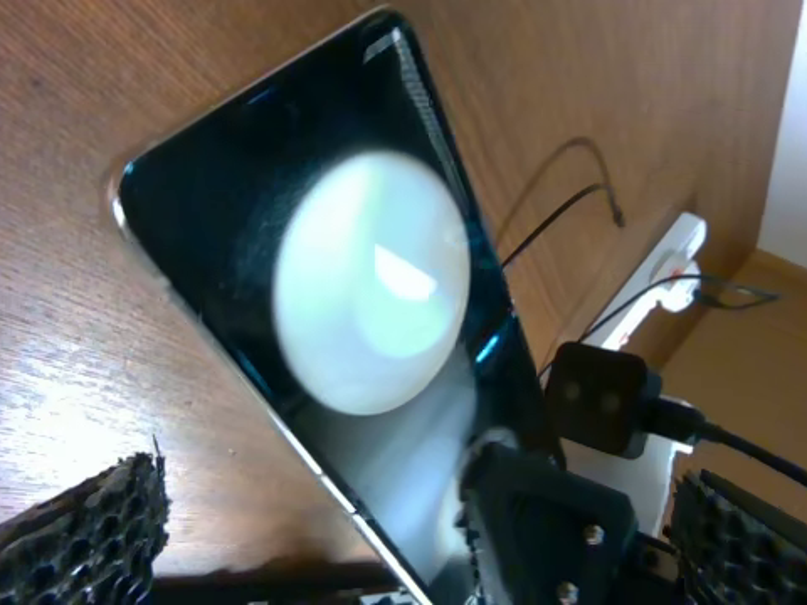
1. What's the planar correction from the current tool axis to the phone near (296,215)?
left: 2.3 cm; up: 4.3 cm
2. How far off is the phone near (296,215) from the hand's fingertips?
5.5 cm
